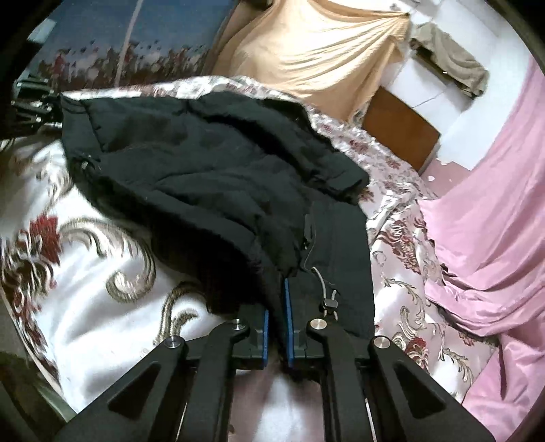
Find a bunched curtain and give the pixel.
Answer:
[483, 211]

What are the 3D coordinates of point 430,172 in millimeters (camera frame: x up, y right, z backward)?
(512, 1389, -1430)

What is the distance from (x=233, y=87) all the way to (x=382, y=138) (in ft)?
4.668

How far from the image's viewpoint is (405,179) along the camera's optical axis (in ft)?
3.449

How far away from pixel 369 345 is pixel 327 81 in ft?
5.321

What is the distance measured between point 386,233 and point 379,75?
1.681 meters

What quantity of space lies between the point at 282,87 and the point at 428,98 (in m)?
1.355

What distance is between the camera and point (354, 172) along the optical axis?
46.5 centimetres

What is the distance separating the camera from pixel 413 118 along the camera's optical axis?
135.3 centimetres

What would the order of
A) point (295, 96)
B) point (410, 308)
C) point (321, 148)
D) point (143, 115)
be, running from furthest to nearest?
point (295, 96) > point (321, 148) > point (410, 308) > point (143, 115)

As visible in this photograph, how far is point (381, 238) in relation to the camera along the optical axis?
40.6cm

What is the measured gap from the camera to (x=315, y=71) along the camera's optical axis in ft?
3.874

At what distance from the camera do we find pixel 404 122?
1405 mm

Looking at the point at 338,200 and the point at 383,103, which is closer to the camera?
the point at 338,200

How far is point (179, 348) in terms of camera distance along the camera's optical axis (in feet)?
0.195

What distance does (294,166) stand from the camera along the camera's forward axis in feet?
1.230

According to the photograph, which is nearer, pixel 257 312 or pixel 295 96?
pixel 257 312

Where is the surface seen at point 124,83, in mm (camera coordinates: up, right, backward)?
(750, -763, -664)
